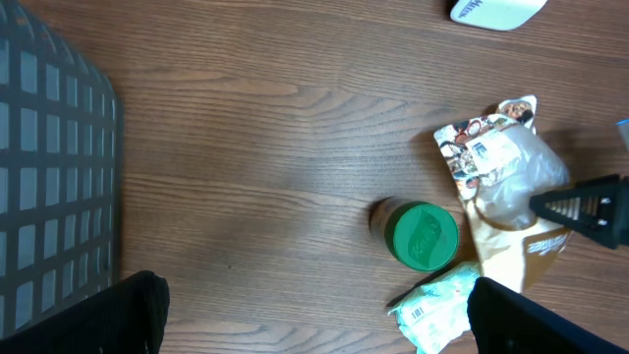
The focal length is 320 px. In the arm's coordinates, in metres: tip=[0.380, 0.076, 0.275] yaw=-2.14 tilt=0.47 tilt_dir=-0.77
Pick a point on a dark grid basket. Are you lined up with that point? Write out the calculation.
Dark grid basket: pixel (60, 102)
Spot straight below the gripper: (291, 207)
Gap right in the image ≈ -0.165 m
Gap up in the image ≈ 0.085 m
Image right, in the arm's axes = (cos(yaw), sin(yaw)) = (cos(-2.14), sin(-2.14)) = (-0.539, -0.842)
Image up, in the arm's axes = (-sin(yaw), cos(yaw)) = (0.842, -0.539)
Move = gap right * image right + gap up * image up = -0.165 * (-0.539, -0.842) + 0.085 * (0.842, -0.539) = (0.161, 0.093) m
Target = tip + move = (0.380, 0.076) + (0.161, 0.093) = (0.541, 0.169) m
Distance to move = sqrt(0.161^2 + 0.093^2) = 0.186 m
Lined up (within 0.02 m)? 0.186 >= 0.02, so no
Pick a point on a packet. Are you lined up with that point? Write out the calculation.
Packet: pixel (505, 166)
Spot straight below the gripper: (291, 207)
Gap right in the image ≈ 0.230 m
Gap up in the image ≈ 0.049 m
Image right, in the arm's axes = (cos(yaw), sin(yaw)) = (cos(-2.14), sin(-2.14)) = (-0.539, -0.842)
Image up, in the arm's axes = (-sin(yaw), cos(yaw)) = (0.842, -0.539)
Move = gap right * image right + gap up * image up = 0.230 * (-0.539, -0.842) + 0.049 * (0.842, -0.539) = (-0.083, -0.220) m
Target = tip + move = (0.380, 0.076) + (-0.083, -0.220) = (0.297, -0.144) m
Distance to move = sqrt((-0.083)^2 + (-0.220)^2) = 0.235 m
Lined up (within 0.02 m)? 0.235 >= 0.02, so no
